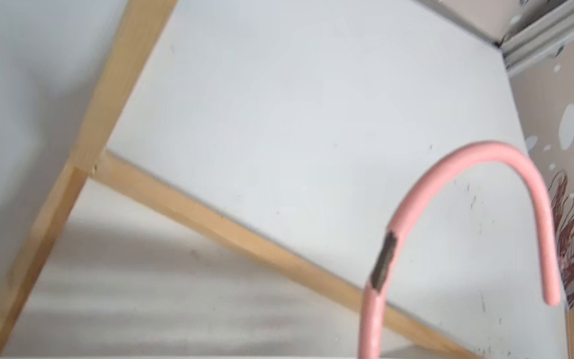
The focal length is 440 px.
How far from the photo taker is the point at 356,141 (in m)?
0.42

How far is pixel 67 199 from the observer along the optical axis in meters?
0.25

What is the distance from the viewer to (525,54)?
28.96 inches

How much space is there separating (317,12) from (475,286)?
31.2 centimetres

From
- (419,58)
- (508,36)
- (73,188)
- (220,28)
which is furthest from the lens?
(508,36)

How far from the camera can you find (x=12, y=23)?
0.926 feet

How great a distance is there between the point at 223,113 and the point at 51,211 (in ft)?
0.47

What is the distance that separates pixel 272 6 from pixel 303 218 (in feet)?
0.60

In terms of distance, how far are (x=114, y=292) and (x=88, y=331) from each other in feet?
0.07

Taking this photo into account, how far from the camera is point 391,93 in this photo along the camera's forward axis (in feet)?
1.59

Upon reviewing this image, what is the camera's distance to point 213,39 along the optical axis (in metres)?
0.37

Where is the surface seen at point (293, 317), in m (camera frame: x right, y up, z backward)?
(0.006, -0.093, -0.311)

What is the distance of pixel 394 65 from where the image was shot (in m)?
0.51

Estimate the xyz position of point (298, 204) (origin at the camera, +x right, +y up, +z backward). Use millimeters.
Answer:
(11, -20, -354)

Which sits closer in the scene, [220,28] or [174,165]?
[174,165]

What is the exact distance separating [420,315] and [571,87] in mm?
505

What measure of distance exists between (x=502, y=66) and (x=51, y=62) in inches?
24.89

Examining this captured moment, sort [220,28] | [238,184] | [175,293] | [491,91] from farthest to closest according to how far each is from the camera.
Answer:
[491,91] → [220,28] → [238,184] → [175,293]

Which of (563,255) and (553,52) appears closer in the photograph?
(563,255)

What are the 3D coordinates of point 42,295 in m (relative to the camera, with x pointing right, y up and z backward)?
(-0.121, -0.056, -0.235)

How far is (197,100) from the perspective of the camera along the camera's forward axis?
13.22 inches

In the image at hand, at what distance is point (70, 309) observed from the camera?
0.786 ft

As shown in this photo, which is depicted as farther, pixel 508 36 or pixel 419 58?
pixel 508 36
